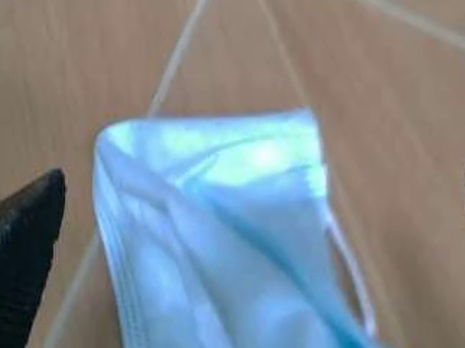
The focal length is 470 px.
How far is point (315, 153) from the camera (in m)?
0.21
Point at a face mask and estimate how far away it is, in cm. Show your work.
Position in the image: (217, 224)
Opposite edges: (121, 319), (358, 270)
Apparent size = sqrt((358 - 121)^2 + (319 - 270)^2) = 242 px
Physical size ≈ 10.3 cm
Depth = focal length * physical size / apparent size = 470 * 10.3 / 242 = 20.0 cm
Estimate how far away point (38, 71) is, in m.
0.23
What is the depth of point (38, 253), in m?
0.10
